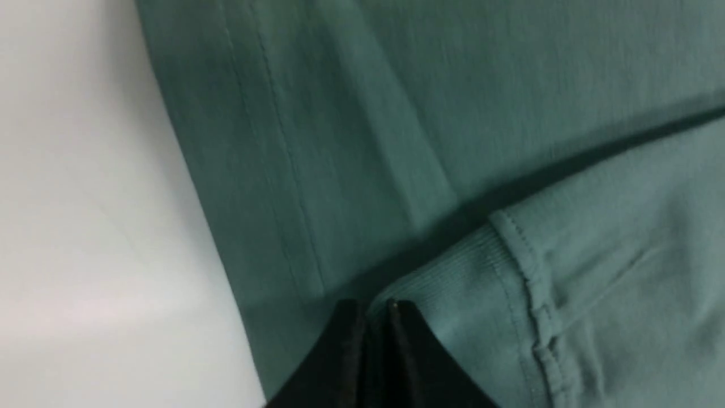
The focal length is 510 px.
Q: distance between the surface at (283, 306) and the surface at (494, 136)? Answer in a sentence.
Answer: I'd say 64 millimetres.
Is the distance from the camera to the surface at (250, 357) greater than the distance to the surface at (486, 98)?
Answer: yes
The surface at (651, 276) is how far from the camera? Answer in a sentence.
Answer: The surface at (651, 276) sits about 133 millimetres away.
